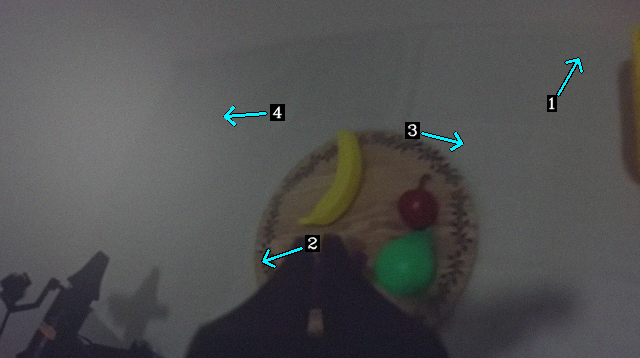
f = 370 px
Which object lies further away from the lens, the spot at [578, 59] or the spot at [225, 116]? The spot at [225, 116].
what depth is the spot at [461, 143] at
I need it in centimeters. 47.2 cm.
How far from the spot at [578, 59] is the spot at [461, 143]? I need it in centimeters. 23.4 cm.
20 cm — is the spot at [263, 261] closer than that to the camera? No.
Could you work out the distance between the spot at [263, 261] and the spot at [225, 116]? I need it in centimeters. 34.5 cm.
